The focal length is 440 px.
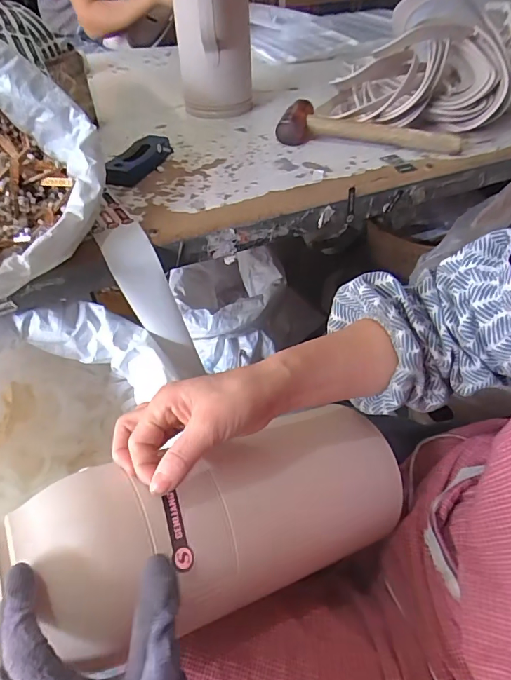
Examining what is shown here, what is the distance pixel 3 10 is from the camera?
0.703 metres

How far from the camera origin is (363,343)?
1.150ft

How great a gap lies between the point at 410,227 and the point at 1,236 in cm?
118.1

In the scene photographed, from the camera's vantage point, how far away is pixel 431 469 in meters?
0.439

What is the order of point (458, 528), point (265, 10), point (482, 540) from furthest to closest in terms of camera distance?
point (265, 10) → point (458, 528) → point (482, 540)

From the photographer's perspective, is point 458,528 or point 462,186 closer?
point 458,528

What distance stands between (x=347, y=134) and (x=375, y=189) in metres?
0.162

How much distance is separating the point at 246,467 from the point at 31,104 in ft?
1.644

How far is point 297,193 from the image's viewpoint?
2.071ft

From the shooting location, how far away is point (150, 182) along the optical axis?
0.657m

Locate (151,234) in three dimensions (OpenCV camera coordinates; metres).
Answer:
(-0.131, -0.133, 0.552)

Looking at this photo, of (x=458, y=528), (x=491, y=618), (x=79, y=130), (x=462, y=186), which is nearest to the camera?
(x=491, y=618)

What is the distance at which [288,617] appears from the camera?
0.365 m

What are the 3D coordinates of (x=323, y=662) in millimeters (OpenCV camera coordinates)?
(52, 246, 334)

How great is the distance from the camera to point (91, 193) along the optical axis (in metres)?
0.518

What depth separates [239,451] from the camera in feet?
1.115

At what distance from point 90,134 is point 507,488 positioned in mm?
575

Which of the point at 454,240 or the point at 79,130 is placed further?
the point at 454,240

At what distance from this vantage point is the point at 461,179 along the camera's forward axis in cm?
71.4

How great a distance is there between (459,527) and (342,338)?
0.621ft

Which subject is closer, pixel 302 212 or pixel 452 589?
pixel 452 589

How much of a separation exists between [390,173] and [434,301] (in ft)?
1.302

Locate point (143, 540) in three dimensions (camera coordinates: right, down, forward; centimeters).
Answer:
(-7.0, 12.5, 27.3)
